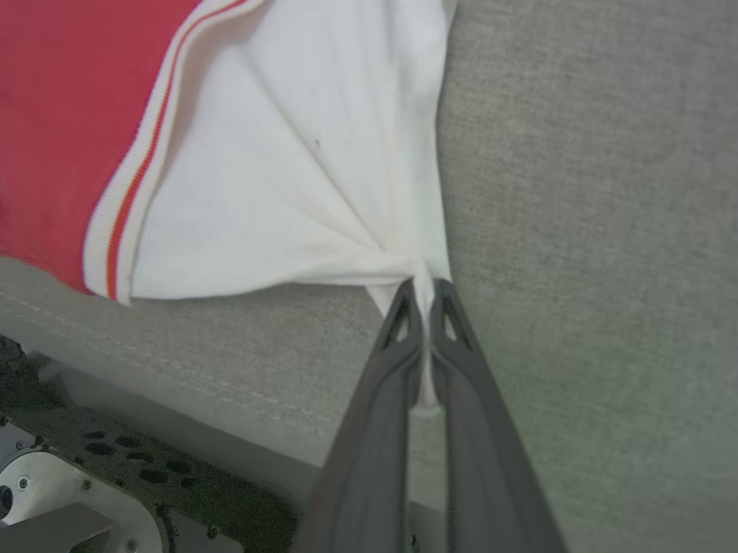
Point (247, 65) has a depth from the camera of 14 cm.
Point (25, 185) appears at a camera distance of 16 cm.
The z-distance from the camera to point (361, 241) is 13 cm.
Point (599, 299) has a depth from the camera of 12 cm.
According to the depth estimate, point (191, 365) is 16 cm from the camera.
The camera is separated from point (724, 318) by 11 cm.
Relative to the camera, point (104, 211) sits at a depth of 15 cm.
